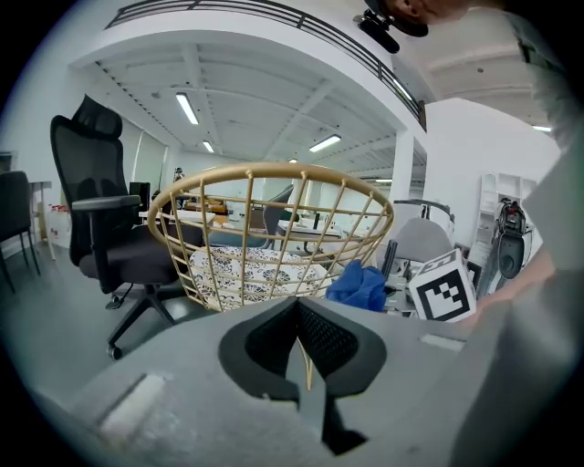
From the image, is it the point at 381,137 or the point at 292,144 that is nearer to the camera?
the point at 381,137

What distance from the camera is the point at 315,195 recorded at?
4.614 meters

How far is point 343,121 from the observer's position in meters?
2.263

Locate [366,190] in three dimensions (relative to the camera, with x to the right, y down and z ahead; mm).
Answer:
(75, -44, 131)

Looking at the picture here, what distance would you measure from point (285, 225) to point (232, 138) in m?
4.245

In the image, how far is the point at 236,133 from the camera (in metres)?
3.418

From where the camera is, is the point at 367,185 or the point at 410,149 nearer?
the point at 367,185

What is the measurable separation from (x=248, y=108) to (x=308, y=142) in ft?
6.282

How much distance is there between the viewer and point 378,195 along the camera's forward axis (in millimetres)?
143

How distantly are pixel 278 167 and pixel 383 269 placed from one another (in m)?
0.724

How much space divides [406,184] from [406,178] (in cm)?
10.6

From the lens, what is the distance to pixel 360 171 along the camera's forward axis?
4642mm

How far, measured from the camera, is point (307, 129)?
9.252 feet

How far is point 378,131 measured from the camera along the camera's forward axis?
2.229 m

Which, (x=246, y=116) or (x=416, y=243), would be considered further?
(x=246, y=116)

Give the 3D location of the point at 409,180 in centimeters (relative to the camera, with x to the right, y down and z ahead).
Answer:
(190.4, -85.7, 181.6)

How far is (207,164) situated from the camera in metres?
4.612
